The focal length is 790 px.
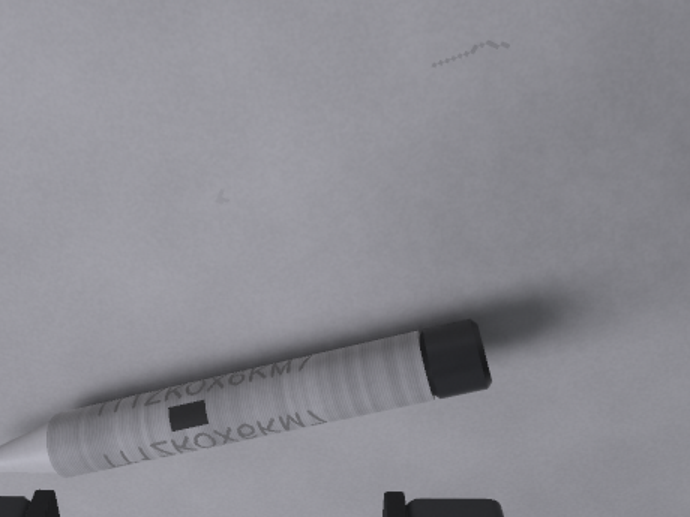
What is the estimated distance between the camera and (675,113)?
0.388ft

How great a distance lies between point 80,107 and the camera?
11.5cm

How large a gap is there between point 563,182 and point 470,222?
0.016 m

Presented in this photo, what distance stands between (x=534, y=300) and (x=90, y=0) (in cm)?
8.6

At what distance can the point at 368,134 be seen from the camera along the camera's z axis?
4.68 inches

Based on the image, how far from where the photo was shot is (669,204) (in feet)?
0.416

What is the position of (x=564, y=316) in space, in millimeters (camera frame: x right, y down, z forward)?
(38, 10, 139)

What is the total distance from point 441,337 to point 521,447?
3.9 centimetres

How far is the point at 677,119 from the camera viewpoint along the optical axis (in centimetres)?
11.9

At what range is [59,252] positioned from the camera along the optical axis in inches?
5.10

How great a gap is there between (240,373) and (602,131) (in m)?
0.072

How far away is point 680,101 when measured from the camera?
0.384ft

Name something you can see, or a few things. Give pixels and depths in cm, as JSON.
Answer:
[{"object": "marker", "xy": [252, 403], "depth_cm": 13.5}]

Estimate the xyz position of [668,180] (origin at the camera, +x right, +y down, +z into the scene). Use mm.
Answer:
(50, -12, 124)

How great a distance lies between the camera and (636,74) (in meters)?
0.115
